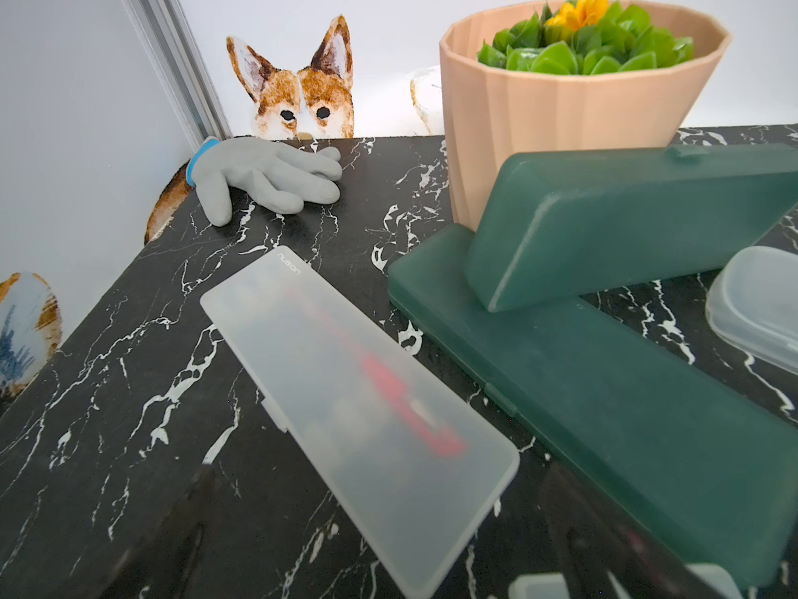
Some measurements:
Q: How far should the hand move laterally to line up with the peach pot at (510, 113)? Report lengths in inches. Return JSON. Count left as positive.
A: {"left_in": -2.4}
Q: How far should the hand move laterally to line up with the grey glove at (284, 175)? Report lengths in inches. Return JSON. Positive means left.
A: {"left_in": 3.7}
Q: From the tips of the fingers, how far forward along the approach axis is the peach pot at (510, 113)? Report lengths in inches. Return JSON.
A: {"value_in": 4.5}
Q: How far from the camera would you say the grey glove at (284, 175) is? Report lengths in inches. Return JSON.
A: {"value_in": 12.3}
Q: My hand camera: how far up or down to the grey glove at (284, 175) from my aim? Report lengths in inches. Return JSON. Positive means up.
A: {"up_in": 1.5}
